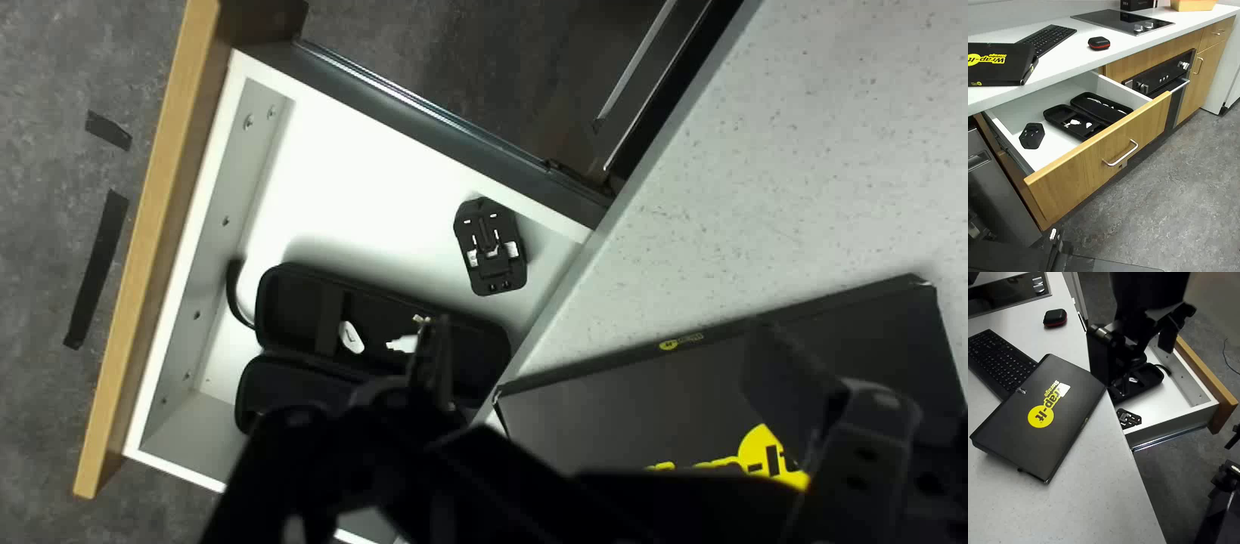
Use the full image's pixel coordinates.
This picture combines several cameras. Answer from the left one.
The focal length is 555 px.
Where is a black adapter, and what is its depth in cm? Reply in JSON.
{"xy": [491, 248], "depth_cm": 47.0}
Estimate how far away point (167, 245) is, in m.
0.397
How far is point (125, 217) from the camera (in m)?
1.309
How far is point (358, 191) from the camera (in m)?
0.479
